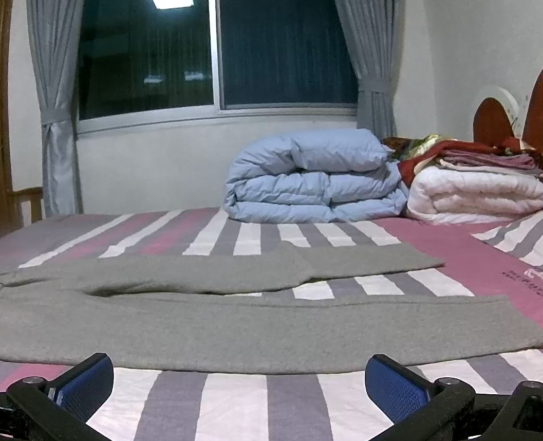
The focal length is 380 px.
Q: From the camera's viewpoint, is the surface at column 470, row 12 closer in than the surface at column 147, row 309? True or false?
A: false
Q: closer to camera: the surface at column 275, row 169 or the surface at column 147, row 178?
A: surface at column 275, row 169
Q: Which is more close to camera, the surface at column 488, row 226 or the surface at column 258, row 398?
A: surface at column 258, row 398
Q: distance from camera to the surface at column 59, row 228? Measure in centimeters. Number only.
A: 123.9
